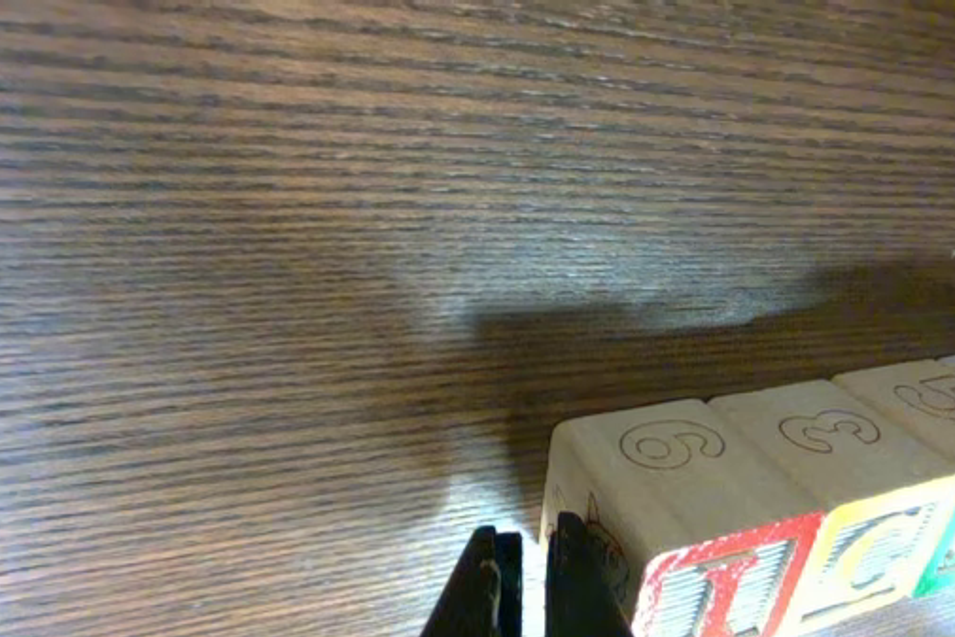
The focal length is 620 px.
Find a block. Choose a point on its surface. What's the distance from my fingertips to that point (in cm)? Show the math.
Where the fingertips would meet: at (504, 558), depth ~ 9.5 cm
Block: at (878, 479), depth ~ 9.5 cm
Ahead = object depth - fingertip depth = 9.5 - 9.5 = 0.0 cm
Right of the fingertips ~ 5.8 cm
Down from the fingertips ~ -1.2 cm
Straight-line distance = sqrt(ahead**2 + right**2 + down**2) = sqrt(0.0**2 + 5.8**2 + (-1.2)**2) = 5.9 cm
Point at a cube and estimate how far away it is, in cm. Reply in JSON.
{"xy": [702, 518], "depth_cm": 8.5}
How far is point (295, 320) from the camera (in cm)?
8.0
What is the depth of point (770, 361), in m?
0.12
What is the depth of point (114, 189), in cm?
6.6
